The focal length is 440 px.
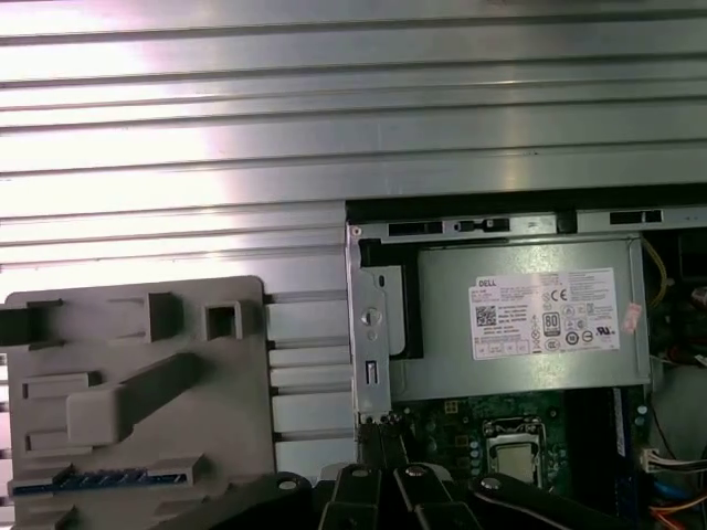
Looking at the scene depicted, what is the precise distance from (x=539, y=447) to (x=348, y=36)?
1.277ft

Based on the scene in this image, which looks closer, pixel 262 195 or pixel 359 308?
pixel 359 308

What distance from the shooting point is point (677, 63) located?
0.392 m

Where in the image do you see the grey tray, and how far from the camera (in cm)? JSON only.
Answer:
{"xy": [134, 332], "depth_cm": 36.8}

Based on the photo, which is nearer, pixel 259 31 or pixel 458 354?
pixel 458 354

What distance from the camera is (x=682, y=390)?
384 mm

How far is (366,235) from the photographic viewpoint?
0.703 feet

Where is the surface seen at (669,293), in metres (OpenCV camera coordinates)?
(0.247, 0.017, 0.336)

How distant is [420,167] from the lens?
385 mm

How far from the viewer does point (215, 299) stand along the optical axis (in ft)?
1.220

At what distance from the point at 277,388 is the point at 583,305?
0.833 feet

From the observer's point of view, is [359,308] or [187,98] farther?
[187,98]

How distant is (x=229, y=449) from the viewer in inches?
14.47

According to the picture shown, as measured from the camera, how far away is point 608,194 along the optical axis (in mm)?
216

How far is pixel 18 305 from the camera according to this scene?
33.6cm

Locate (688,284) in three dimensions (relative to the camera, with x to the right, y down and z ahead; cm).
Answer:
(25.0, 1.0, 32.2)

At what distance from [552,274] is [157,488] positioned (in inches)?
13.02

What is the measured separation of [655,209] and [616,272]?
36mm
